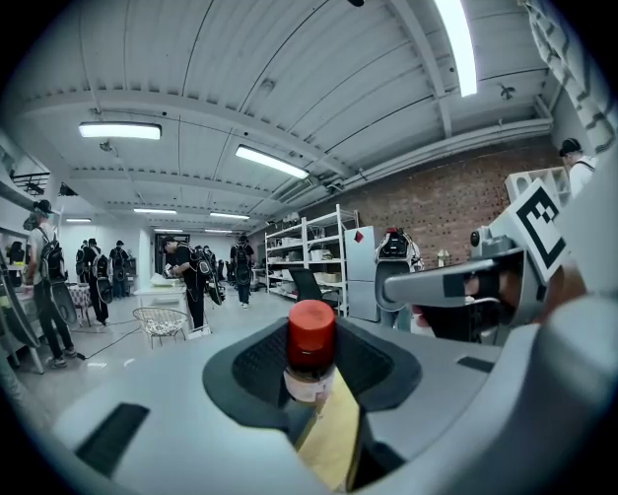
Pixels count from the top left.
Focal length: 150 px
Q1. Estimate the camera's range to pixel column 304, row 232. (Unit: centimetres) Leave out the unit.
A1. 325.8

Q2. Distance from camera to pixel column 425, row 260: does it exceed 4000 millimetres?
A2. No

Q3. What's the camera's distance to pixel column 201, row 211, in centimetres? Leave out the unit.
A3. 421.1

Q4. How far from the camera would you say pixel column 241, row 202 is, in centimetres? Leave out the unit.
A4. 425.1

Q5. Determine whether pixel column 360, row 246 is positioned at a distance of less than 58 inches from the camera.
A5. No

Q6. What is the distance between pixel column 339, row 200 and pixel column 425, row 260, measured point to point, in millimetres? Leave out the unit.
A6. 2205

